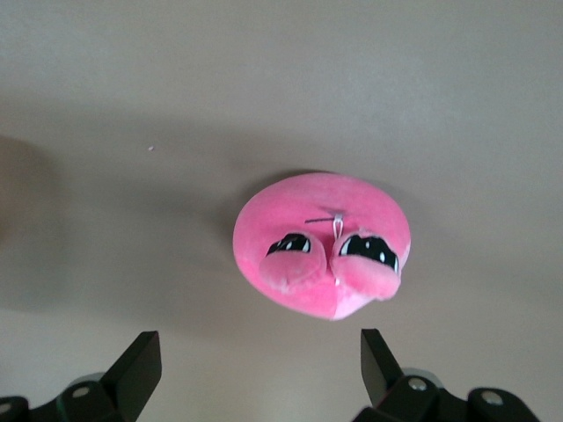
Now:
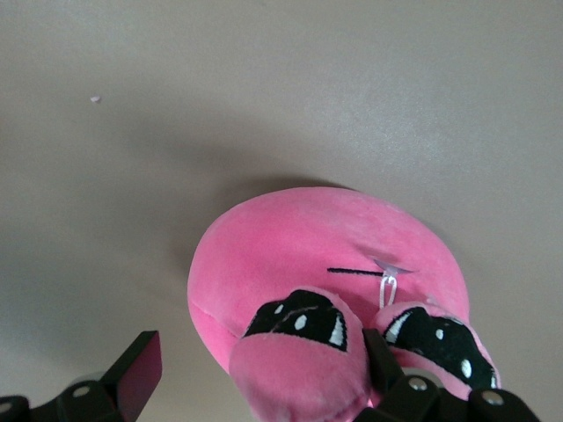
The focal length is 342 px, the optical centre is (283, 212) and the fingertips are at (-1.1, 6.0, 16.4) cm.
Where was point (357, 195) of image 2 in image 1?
[323, 175]
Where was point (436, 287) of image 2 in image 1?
[371, 221]
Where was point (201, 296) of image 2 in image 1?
[241, 252]
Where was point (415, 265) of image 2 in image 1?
[357, 211]
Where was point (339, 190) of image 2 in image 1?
[313, 174]
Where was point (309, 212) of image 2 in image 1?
[292, 192]
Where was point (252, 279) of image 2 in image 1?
[266, 235]
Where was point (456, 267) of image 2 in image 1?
[394, 207]
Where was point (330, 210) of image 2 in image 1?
[305, 188]
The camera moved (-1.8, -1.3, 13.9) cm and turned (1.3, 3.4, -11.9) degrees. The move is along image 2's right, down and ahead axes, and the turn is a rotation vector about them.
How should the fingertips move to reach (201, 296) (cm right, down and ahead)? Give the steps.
Match in image 1: (241, 252)
Lens distortion: small
Without the rotation = (241, 252) rotated by (-1.3, -3.4, 11.9) degrees = (212, 248)
Disparity in y = 248 - 296 = -48 px
Pixels from centre = 248 - 212 = 36 px
Depth = (focal length * move down - pixels from centre * move ahead) / disparity = (342 * (-1.3) - 36 * 13.9) / (-48) = (-444.6 - 500.4) / (-48) = -945 / (-48) = 19.7 cm
Right of the camera = (x - centre x) * depth / focal length = (201 - 283) * 19.7 / 342 = -4.7 cm
Down from the camera = (y - centre y) * depth / focal length = (296 - 212) * 19.7 / 342 = 4.8 cm
Offset = (right, down, depth) - fingertips = (-4.7, 4.8, 19.7) - (-1.1, 6.0, 16.4) = (-3.6, -1.2, 3.3) cm
Would closing now pinch that exact spot? no
